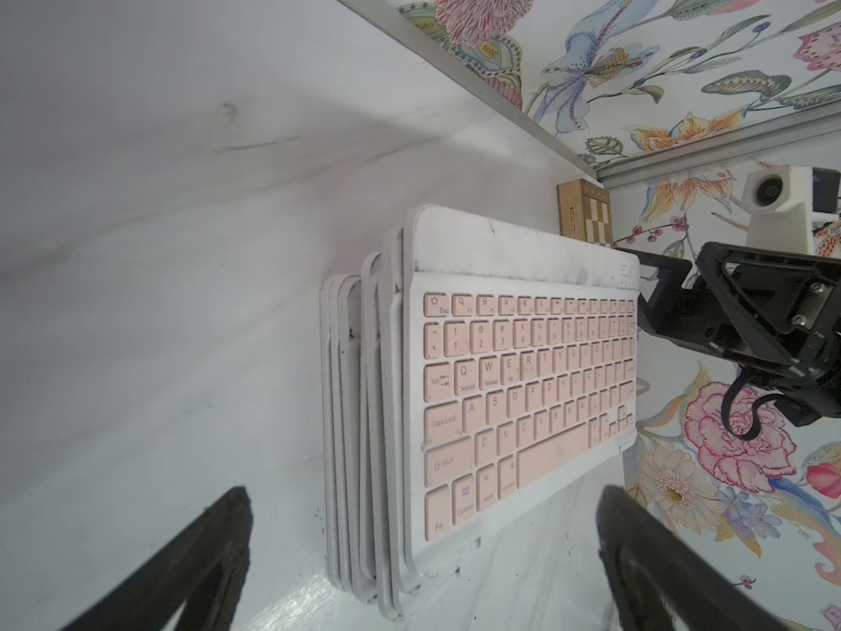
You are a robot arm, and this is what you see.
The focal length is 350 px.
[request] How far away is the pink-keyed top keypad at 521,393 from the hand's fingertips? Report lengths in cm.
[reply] roughly 11 cm
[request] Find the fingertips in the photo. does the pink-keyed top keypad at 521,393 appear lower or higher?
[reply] higher
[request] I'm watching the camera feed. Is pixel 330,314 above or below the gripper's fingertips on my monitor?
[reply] above
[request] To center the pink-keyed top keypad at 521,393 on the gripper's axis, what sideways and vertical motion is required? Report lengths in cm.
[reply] 5 cm to the right, then 4 cm down
